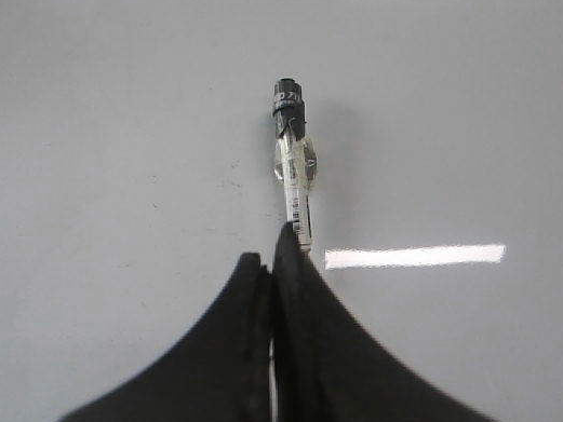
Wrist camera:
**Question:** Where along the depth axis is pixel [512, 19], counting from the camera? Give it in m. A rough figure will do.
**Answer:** 0.38 meters

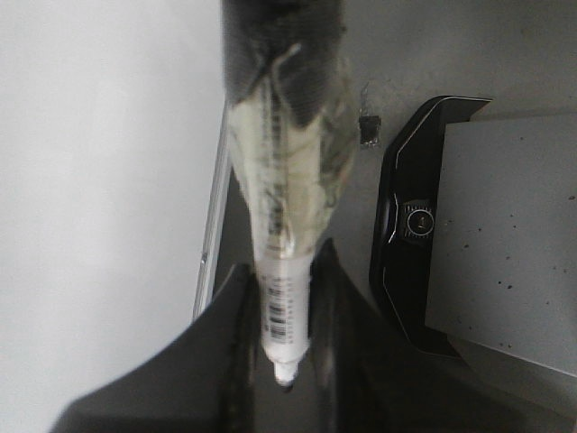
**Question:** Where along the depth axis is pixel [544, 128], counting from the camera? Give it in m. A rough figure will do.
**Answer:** 0.56 meters

